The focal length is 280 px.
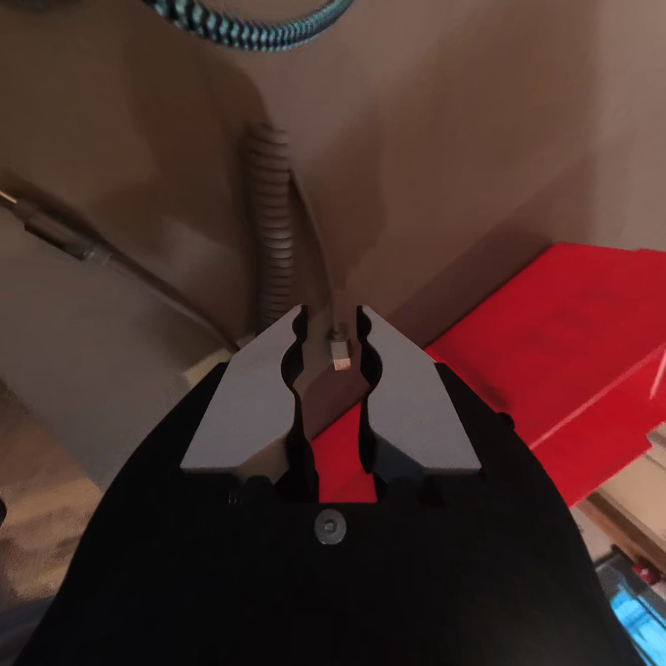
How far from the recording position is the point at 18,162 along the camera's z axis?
0.100 meters

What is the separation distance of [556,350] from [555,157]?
128 millimetres

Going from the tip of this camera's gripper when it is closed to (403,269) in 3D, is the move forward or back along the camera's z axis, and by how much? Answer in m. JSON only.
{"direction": "forward", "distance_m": 0.032}

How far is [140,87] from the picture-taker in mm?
102

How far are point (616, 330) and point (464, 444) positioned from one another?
154 mm

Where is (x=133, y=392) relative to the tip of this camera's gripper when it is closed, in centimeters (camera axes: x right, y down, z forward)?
(-11.4, 4.7, 0.6)

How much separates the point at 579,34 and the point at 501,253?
0.386 feet

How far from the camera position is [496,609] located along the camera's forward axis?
41mm

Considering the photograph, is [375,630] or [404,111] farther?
[404,111]

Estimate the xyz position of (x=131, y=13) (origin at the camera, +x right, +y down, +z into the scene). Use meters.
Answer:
(-0.067, -0.106, 0.093)

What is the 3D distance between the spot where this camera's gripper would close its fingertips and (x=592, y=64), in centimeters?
20.7

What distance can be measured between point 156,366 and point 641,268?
293mm

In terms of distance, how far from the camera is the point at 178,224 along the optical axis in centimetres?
12.7

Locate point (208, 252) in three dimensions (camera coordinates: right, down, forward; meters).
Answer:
(-0.061, -0.040, 0.138)

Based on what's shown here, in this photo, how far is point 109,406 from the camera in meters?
0.159

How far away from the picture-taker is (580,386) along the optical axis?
5.78 inches

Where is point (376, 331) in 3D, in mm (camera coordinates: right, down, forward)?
(17, -1, 111)

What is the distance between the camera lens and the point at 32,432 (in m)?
0.152

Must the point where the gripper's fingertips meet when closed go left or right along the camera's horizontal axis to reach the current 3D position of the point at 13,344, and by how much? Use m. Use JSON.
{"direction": "left", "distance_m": 0.145}

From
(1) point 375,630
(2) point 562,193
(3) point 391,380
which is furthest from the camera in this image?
(2) point 562,193

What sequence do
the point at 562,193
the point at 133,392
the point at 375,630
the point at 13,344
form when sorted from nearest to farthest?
the point at 375,630 → the point at 13,344 → the point at 133,392 → the point at 562,193

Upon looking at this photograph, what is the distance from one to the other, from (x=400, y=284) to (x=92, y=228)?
0.165 meters

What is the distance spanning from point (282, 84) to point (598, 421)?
39.7cm

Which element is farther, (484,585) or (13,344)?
(13,344)

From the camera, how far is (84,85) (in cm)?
9.7

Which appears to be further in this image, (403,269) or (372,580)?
(403,269)

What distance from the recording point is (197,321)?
14.6cm
